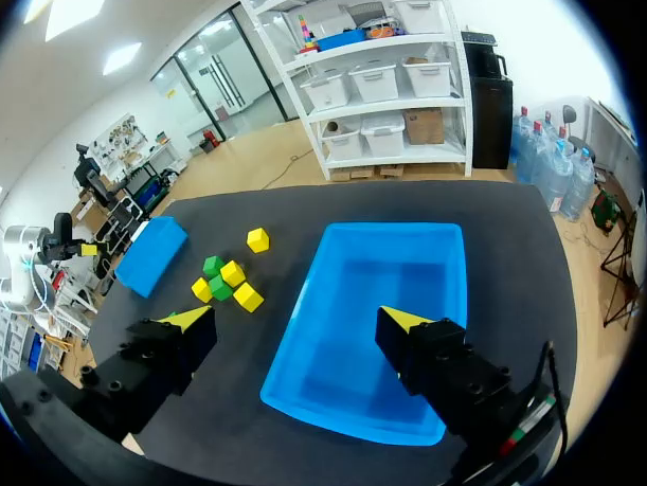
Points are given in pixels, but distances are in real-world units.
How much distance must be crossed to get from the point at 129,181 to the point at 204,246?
2.396 meters

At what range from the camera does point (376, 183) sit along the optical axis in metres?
0.427

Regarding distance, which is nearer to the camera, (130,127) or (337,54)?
(337,54)

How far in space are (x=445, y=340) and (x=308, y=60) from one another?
1484mm

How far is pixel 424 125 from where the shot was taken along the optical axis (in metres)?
1.269

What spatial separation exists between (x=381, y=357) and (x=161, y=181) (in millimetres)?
4592

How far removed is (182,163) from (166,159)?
0.411m

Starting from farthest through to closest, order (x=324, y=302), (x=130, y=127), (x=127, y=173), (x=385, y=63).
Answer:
(x=130, y=127), (x=127, y=173), (x=385, y=63), (x=324, y=302)

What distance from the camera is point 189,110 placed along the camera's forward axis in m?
3.417

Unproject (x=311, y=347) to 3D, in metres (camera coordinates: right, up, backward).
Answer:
(-0.012, -0.127, -0.251)

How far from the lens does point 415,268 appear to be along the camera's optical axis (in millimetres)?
285

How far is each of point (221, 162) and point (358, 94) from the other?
2512 mm

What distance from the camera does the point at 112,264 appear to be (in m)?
2.325

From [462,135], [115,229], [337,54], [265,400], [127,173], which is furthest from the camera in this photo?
[115,229]

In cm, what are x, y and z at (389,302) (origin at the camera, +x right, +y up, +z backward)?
(8.4, -7.6, -27.2)

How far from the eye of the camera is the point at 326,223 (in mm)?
401

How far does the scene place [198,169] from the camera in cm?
330.1

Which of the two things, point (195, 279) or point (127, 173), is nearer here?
point (195, 279)

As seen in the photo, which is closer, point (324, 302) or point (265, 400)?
point (265, 400)

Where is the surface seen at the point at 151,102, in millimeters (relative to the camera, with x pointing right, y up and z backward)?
(-3529, 2939, -2927)

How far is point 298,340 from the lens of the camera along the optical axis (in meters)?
0.224

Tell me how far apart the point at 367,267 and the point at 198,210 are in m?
0.578

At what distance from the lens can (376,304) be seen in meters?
0.276
